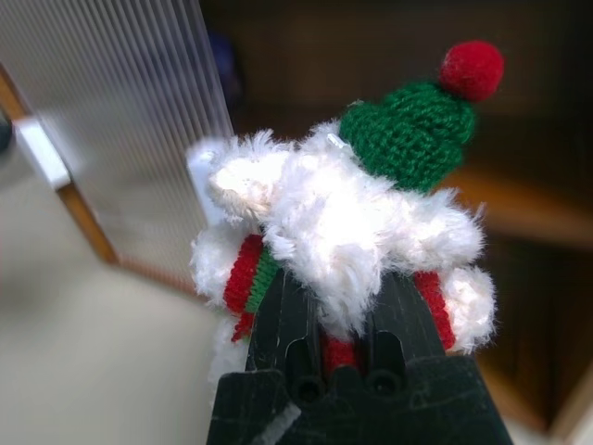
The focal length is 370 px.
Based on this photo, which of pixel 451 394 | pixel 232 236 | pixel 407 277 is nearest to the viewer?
pixel 451 394

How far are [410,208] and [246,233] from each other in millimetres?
51

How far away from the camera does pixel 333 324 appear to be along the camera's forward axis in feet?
0.261

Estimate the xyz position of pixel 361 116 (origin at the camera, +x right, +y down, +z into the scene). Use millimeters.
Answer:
(21, -31, 105)

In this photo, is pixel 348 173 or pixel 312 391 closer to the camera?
pixel 312 391

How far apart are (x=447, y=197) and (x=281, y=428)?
77 mm

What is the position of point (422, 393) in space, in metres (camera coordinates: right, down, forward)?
(0.023, 0.029, 0.062)

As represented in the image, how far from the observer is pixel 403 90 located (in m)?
0.104

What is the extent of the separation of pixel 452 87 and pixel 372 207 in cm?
3.9

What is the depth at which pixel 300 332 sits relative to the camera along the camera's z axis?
0.071 m

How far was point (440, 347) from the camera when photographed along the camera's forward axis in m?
0.069

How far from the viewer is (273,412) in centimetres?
6.0

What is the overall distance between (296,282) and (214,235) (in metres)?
0.053

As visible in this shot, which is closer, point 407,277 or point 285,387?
point 285,387

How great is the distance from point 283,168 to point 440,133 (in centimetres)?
4.2

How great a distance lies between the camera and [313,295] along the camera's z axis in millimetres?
80

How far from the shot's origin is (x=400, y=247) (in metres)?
0.090

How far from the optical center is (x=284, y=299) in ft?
0.258

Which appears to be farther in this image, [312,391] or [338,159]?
[338,159]

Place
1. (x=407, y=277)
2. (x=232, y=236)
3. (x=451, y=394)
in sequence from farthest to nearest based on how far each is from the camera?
(x=232, y=236)
(x=407, y=277)
(x=451, y=394)

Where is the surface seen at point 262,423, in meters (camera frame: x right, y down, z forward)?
(-0.004, 0.032, 0.059)

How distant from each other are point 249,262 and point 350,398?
54mm

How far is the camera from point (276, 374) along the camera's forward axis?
65mm
